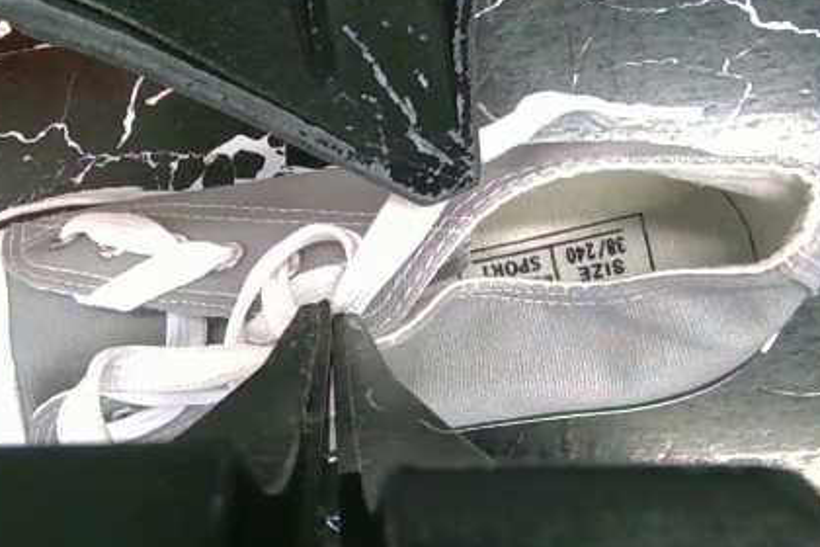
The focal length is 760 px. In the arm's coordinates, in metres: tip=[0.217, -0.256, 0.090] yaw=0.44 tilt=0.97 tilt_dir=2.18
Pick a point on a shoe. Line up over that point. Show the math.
Shoe: at (69, 333)
Going straight down, the gripper lands at: (402, 320)
Error right in the image ≈ -0.082 m
Error up in the image ≈ -0.003 m
Image right, in the arm's axes = (cos(yaw), sin(yaw)) = (cos(0.44), sin(0.44)) = (0.905, 0.426)
Image up, in the arm's axes = (-sin(yaw), cos(yaw)) = (-0.426, 0.905)
Move = error right × image right + error up × image up = -0.082 × (0.905, 0.426) + (-0.003) × (-0.426, 0.905) = (-0.073, -0.038) m
Target = tip + move = (0.217, -0.256) + (-0.073, -0.038) = (0.144, -0.294) m
Distance to move = √((-0.073)² + (-0.038)²) = 0.082 m
Already lined up (within 0.02 m)? 0.082 ≥ 0.02, so no
